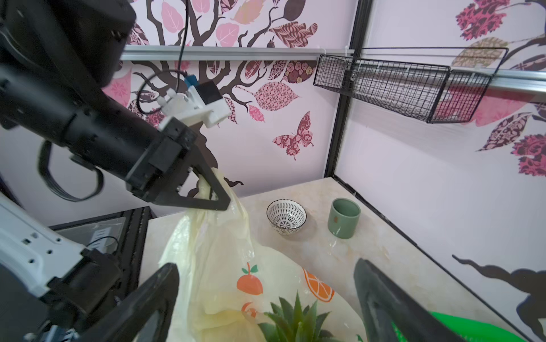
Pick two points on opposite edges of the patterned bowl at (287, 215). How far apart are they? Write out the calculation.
True size ≈ 10.6 cm
Edge pixels: (271, 223), (303, 207)
Apparent size = √((303 - 271)² + (223 - 207)²) = 36 px
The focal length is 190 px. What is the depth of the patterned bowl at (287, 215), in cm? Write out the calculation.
Distance from the camera = focal length × true size / apparent size = 190 × 10.6 / 36 = 55.9 cm
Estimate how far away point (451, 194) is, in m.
0.485
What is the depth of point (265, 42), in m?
0.558
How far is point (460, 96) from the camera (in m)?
0.431
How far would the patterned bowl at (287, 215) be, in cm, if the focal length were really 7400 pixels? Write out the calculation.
Distance from the camera = focal length × true size / apparent size = 7400 × 10.6 / 36 = 2178.9 cm
